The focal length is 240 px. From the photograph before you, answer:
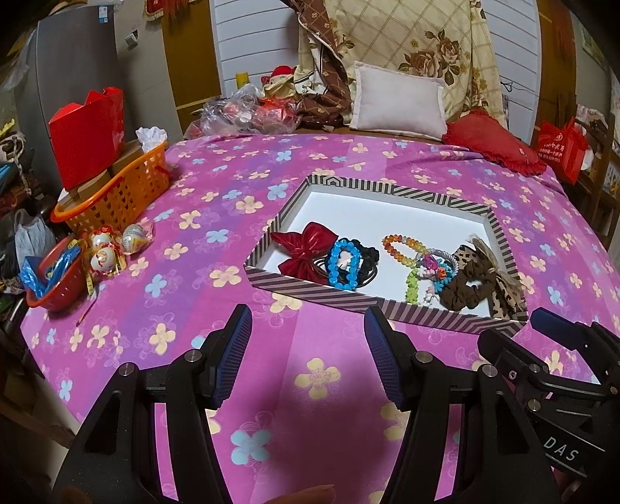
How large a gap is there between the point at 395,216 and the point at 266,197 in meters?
0.221

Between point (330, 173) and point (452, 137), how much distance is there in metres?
0.617

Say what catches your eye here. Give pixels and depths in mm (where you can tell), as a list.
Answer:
- orange-yellow bead bracelet (402, 250)
- striped box lid (310, 294): 244 mm
- red cushion (492, 143): 564 mm
- orange basket (116, 189): 343 mm
- red velvet bow (305, 248): 288 mm
- red box (86, 132)

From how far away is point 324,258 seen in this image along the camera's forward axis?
28.9 centimetres

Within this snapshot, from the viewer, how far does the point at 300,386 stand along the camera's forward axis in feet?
0.631

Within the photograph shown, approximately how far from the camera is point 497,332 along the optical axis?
0.324 feet

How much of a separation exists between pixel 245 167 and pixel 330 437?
21.63 inches

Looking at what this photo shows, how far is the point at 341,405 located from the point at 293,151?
1.815 ft

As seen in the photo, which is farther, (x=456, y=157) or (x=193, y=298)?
(x=456, y=157)

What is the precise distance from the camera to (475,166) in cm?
51.7

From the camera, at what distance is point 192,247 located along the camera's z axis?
0.340 metres

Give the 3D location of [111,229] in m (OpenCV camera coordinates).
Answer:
(-0.366, -0.046, 0.335)

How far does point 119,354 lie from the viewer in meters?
0.209

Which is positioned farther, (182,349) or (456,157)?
(456,157)

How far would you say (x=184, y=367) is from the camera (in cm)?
6.8

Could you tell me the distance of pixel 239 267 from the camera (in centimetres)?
30.3

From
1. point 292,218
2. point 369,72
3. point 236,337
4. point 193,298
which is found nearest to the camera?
point 236,337

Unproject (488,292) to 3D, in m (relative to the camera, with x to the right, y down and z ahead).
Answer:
(0.210, 0.045, 0.214)
